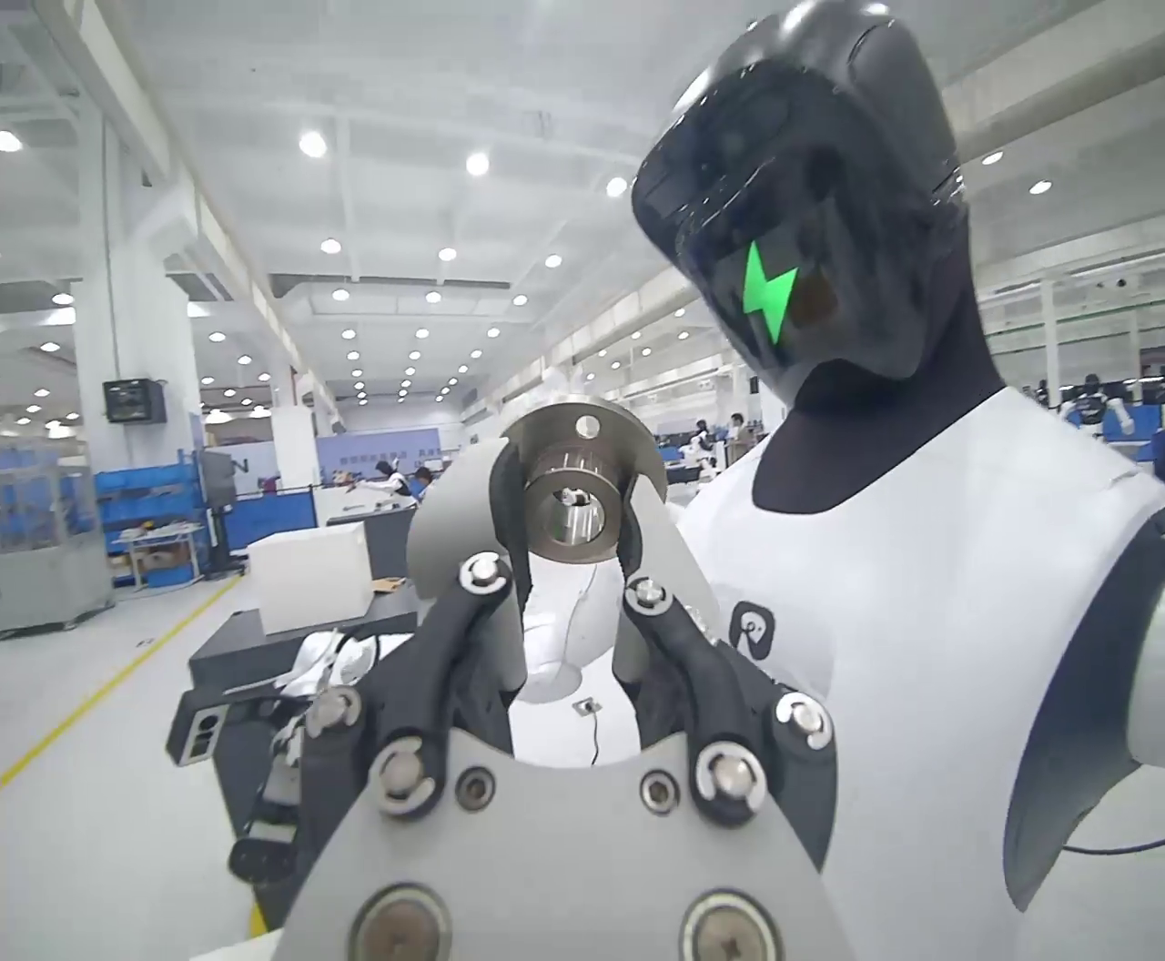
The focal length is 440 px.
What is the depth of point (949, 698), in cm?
18.6
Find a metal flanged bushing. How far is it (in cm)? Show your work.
Location: (584, 451)
Edge pixels: (572, 396), (607, 558)
Size in pixels = sqrt((607 - 572)^2 + (558 - 396)^2) = 166 px
Physical size ≈ 5.3 cm
Depth = focal length * physical size / size in pixels = 440 * 5.3 / 166 = 14.0 cm
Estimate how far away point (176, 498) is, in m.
5.354
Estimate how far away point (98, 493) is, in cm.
486.7
